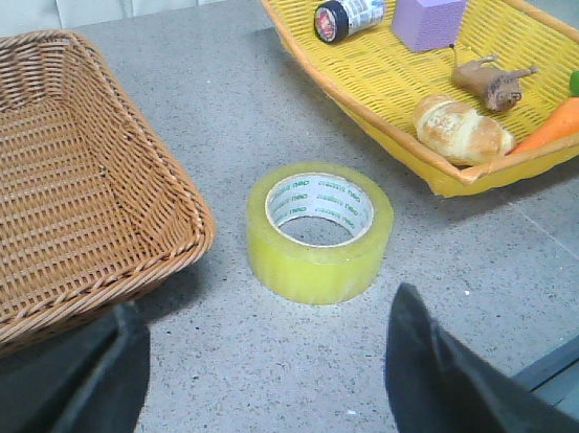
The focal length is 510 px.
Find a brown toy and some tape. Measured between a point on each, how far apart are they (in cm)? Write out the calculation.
Brown toy: pixel (493, 84), depth ~ 53.8 cm
Tape: pixel (301, 271), depth ~ 35.5 cm
Gap in the image plane ~ 27.5 cm
Depth gap = 53.8 - 35.5 = 18.3 cm
Total distance = sqrt(gap in the image plane**2 + depth gap**2) = sqrt(27.5**2 + 18.3**2) = 33.0 cm
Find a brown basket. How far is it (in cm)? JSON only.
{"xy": [72, 211], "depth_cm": 41.5}
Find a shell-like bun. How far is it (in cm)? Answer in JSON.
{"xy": [470, 138], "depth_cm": 44.9}
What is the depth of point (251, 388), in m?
0.332
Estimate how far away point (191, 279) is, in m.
0.391
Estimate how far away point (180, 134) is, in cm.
51.9
